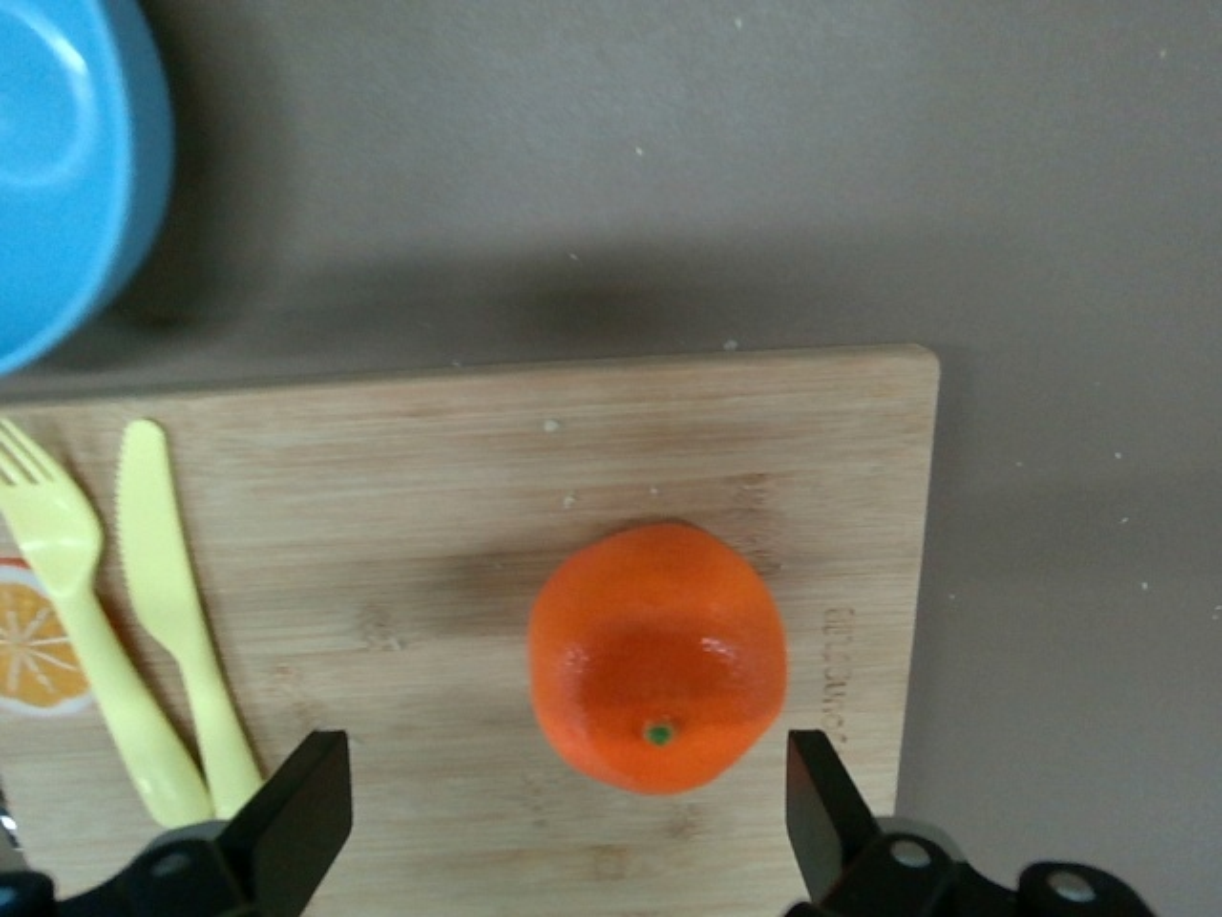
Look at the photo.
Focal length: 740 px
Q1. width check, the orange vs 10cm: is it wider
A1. No

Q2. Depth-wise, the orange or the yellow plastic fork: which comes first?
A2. The orange

